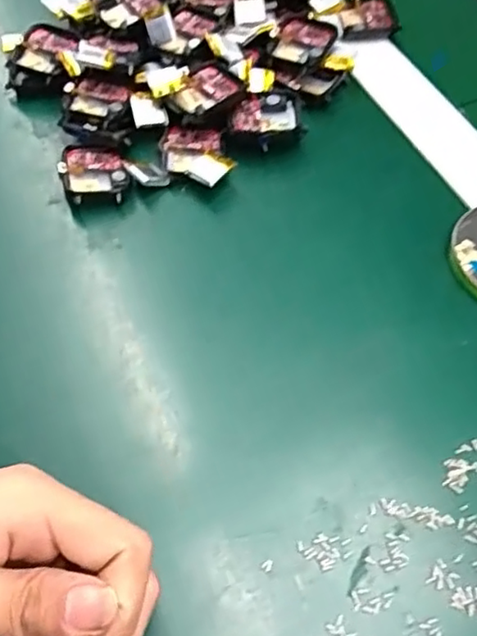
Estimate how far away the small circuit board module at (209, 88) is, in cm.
36.0
